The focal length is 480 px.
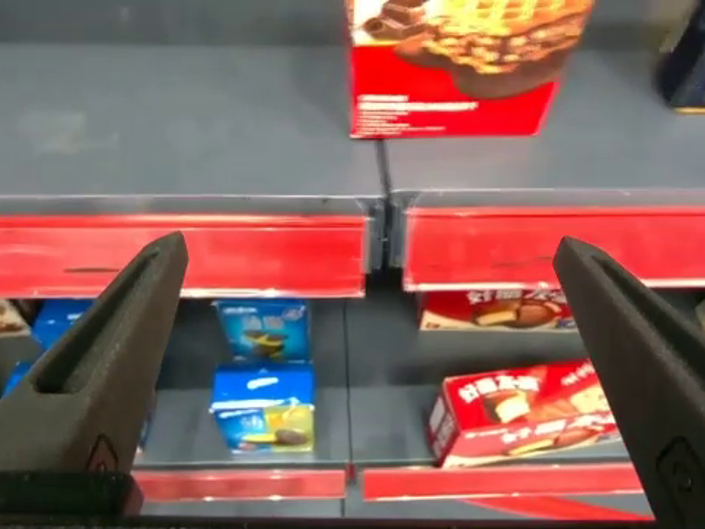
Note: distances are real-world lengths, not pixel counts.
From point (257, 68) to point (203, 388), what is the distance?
0.428 m

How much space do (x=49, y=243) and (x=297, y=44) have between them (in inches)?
7.51

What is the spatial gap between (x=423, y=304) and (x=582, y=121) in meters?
0.393

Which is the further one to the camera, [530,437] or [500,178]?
[530,437]

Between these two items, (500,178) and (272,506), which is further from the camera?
(272,506)

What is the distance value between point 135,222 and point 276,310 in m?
0.320

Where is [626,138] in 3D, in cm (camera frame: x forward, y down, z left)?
(25.3, -6.6, -14.4)

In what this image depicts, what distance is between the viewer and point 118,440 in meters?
0.081

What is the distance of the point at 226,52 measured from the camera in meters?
0.297

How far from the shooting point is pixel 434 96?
233mm

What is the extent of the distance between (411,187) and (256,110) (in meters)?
0.100

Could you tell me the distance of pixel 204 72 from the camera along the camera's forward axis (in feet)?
0.926

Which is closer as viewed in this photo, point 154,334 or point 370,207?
point 154,334

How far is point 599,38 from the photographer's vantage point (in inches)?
12.32

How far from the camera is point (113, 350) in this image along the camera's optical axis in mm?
81

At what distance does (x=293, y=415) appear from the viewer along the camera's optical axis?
47.3cm

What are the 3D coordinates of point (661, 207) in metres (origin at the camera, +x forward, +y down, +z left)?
(0.227, -0.027, -0.146)

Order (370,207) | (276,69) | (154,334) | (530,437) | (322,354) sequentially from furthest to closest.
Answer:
1. (322,354)
2. (530,437)
3. (276,69)
4. (370,207)
5. (154,334)

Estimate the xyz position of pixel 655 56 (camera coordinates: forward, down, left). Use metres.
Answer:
(0.302, -0.131, -0.191)

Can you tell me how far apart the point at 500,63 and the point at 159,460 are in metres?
0.528

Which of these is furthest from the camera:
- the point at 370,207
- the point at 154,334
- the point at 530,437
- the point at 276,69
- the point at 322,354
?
the point at 322,354

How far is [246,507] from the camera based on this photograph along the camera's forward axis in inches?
22.71

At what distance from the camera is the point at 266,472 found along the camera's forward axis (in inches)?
21.55
